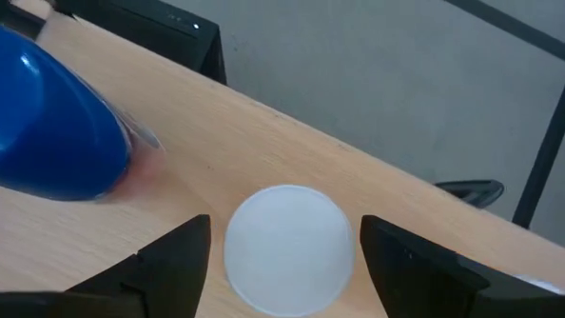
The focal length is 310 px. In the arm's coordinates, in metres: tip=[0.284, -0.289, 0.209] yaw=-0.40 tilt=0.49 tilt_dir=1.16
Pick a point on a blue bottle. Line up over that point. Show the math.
Blue bottle: at (46, 146)
Spot straight below the gripper: (277, 220)
Error right in the picture ≈ -0.069 m
Error up in the picture ≈ 0.022 m
Picture right, in the arm's axes = (cos(yaw), sin(yaw)) = (cos(-0.40), sin(-0.40)) = (0.921, -0.389)
Picture up, in the arm's axes = (-sin(yaw), cos(yaw)) = (0.389, 0.921)
Move = error right × picture right + error up × picture up = -0.069 × (0.921, -0.389) + 0.022 × (0.389, 0.921) = (-0.055, 0.047) m
New position = tip + move = (0.284, -0.289) + (-0.055, 0.047) = (0.229, -0.242) m
Distance to move = √((-0.055)² + 0.047²) = 0.072 m
Lined up to begin with (within 0.02 m)? 0.072 ≥ 0.02, so no
